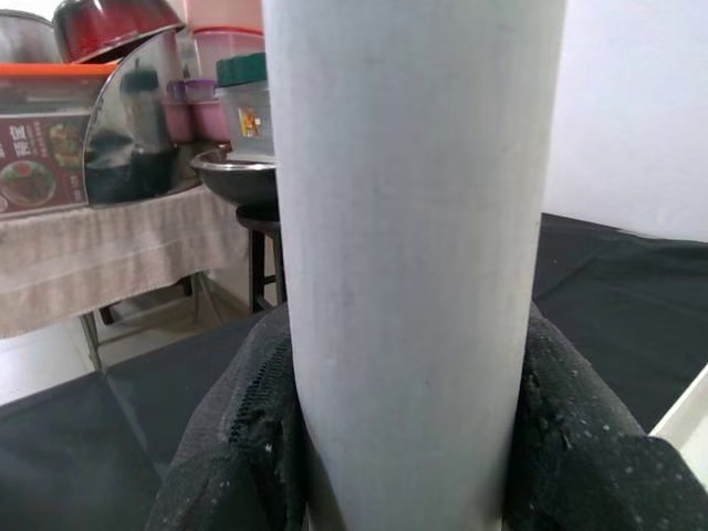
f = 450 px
Find which of point (131,481) and the tube located at (409,220) lies farther from the camera. Answer in a sentence. -> Of point (131,481) and the tube located at (409,220), the more remote from the camera is point (131,481).
Find which of point (617,414) and point (683,214) lies farther from the camera. Answer in a sentence. -> Of point (617,414) and point (683,214), the more remote from the camera is point (683,214).
Find which of point (688,172) and point (33,496) lies farther from the camera. Answer in a sentence. -> Of point (688,172) and point (33,496), the more remote from the camera is point (688,172).
